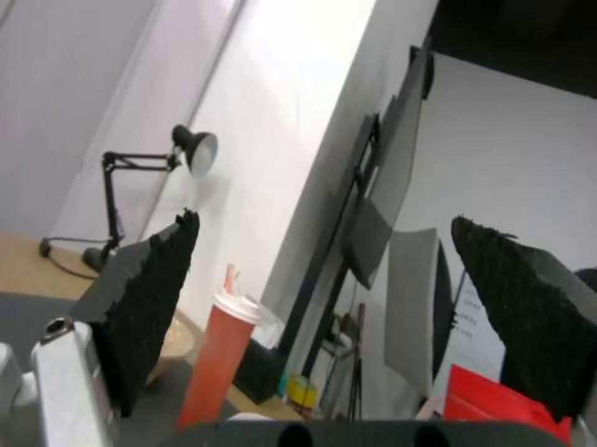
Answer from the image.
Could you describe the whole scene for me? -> The view is tilted and shows a tabletop workspace against pale walls, with dark, rough-edged gripper fingers at both sides. A black desk lamp stands at the left, and a tall reddish-orange cup with a pale lid sits near the middle. Dark frames and grey panels rise on the right, with something bright red near the bottom corner.
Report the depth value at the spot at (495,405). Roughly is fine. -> 288 mm
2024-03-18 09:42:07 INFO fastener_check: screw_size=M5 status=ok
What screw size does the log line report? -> The log line reports a screw size of M5.
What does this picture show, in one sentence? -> It shows a tilted view between two dark gripper fingers of a workspace with a desk lamp, a reddish drink cup and grey panels by a white wall.
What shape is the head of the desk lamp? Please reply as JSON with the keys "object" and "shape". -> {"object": "desk lamp head", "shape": "rounded cone"}
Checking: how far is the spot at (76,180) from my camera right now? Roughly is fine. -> 1287 mm
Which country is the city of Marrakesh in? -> Morocco
